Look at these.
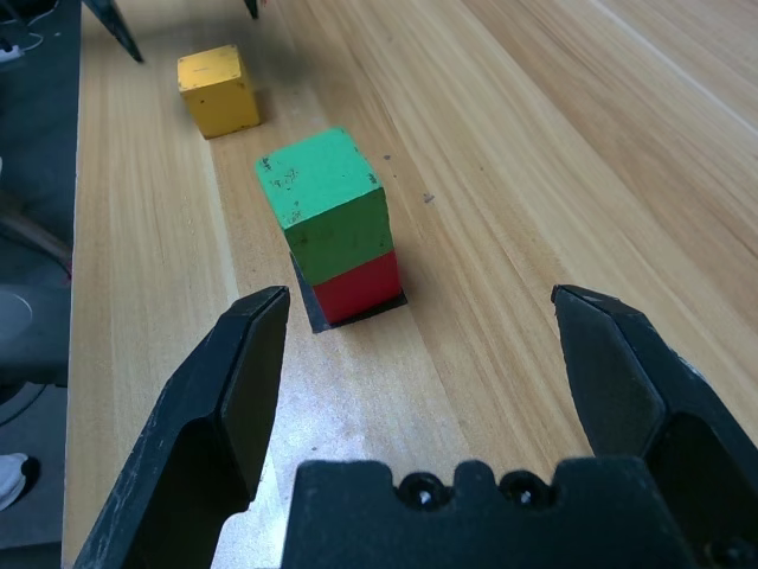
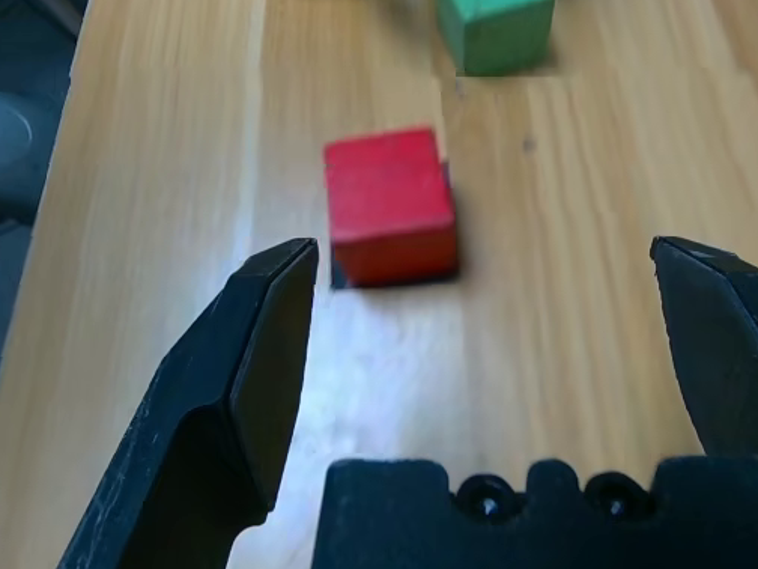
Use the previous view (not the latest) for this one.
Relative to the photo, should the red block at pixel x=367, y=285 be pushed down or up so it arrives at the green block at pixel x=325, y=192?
up
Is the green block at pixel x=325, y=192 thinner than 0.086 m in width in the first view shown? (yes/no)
Yes.
